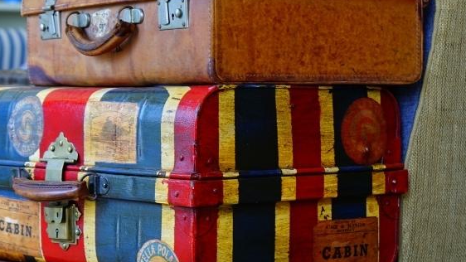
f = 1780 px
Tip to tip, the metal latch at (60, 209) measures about 0.5 feet.
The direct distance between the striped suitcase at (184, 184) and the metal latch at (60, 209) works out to 0.8 feet.
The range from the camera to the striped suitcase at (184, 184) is 6.5 feet.
